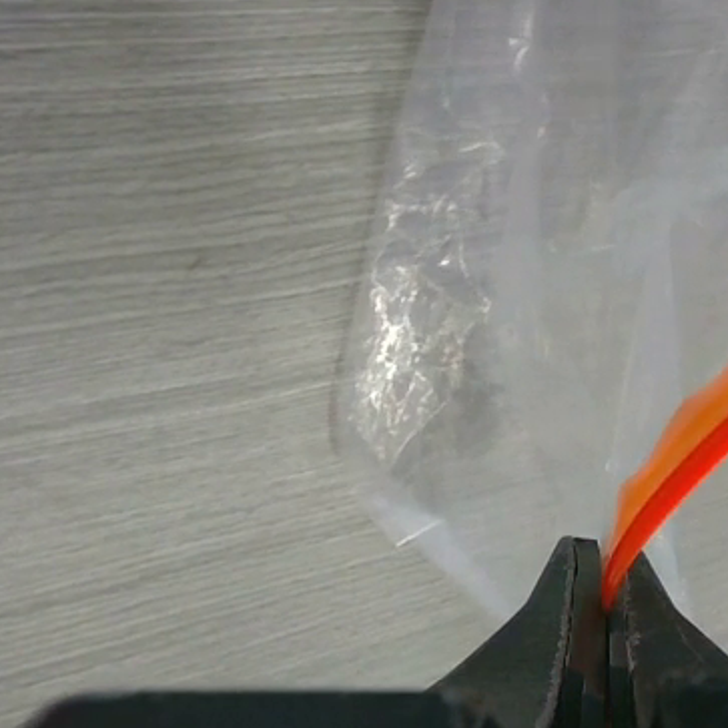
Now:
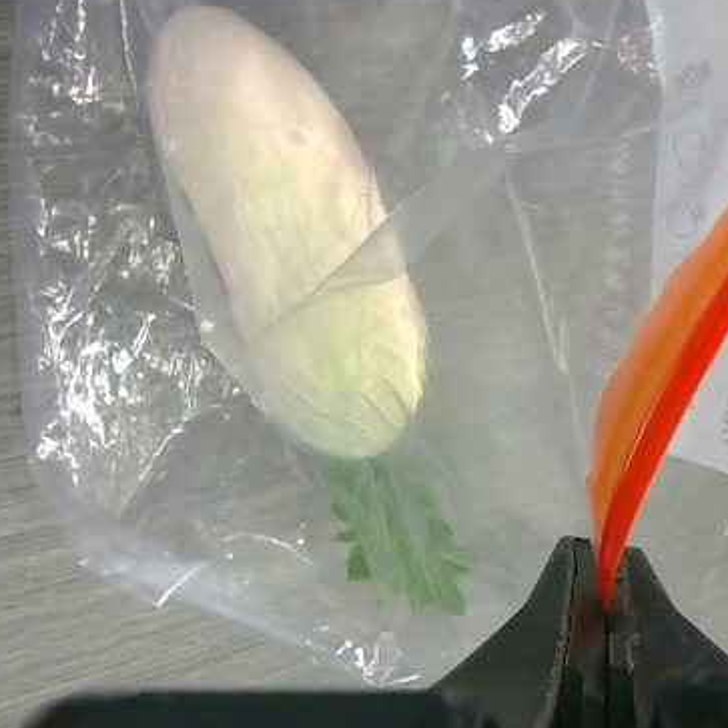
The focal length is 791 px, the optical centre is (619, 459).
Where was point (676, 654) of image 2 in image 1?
on the gripper
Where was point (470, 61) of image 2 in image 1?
out of view
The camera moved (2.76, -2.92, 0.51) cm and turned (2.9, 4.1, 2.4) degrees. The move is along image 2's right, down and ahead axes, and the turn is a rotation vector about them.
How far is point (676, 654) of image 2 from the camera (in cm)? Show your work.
In image 1: it moves with the camera, so can't triangulate
Depth ≈ 9.0 cm
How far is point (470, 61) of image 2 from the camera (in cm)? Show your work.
In image 1: out of view, so can't triangulate
Depth ≈ 27.9 cm
